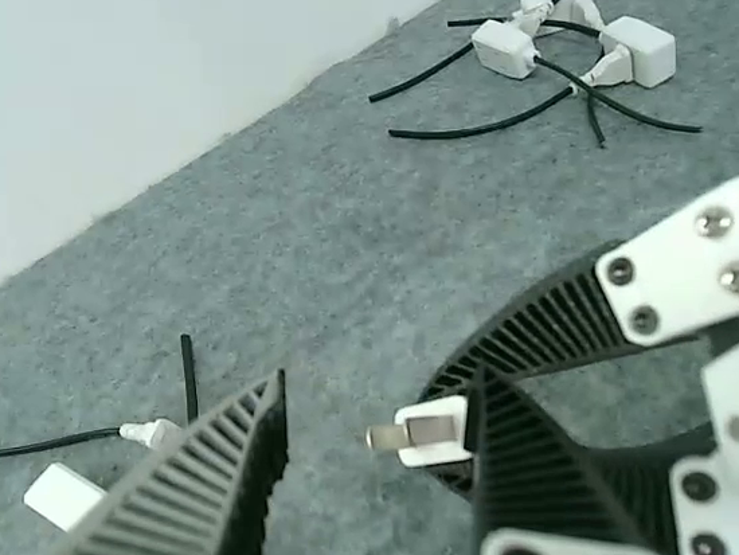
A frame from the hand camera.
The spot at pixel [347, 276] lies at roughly 0.347 metres from the camera.
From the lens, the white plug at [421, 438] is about 0.147 metres away.
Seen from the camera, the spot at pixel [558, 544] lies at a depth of 0.074 metres.
